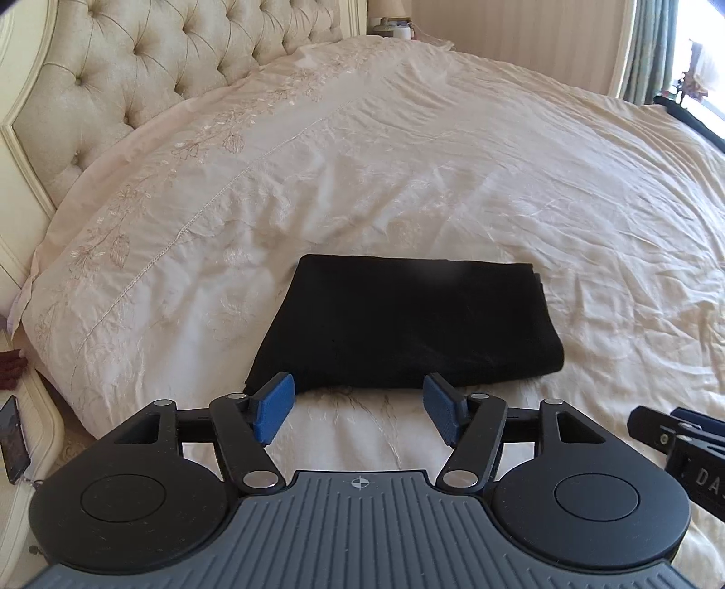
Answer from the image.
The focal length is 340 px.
[request] Which one is deeper in the image, the spot at pixel (236, 465) or the spot at pixel (272, 258)?
[reply] Probably the spot at pixel (272, 258).
[request] When you look at this picture and think about how far things are from the camera, which would you say is nearer, the spot at pixel (585, 381) or the spot at pixel (431, 247)?
[reply] The nearer one is the spot at pixel (585, 381).
[request] Please tell me whether the spot at pixel (123, 275) or the spot at pixel (465, 60) is farther from the camera.
[reply] the spot at pixel (465, 60)
[request] So how far away from us is the spot at pixel (171, 309) in this picture? Report lengths in metres.
[reply] About 0.386m from the camera.
[request] How far apart, point to point, are the spot at pixel (431, 247) and the spot at pixel (465, 60)? Report lengths in metres.
[reply] Straight line: 1.149m.
